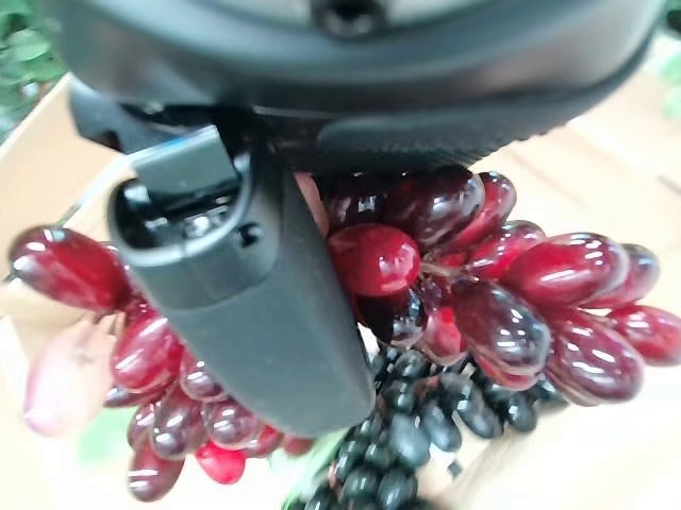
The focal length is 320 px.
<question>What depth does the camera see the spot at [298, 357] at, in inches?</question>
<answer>2.6 in</answer>
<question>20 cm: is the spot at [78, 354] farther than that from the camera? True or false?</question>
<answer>False</answer>
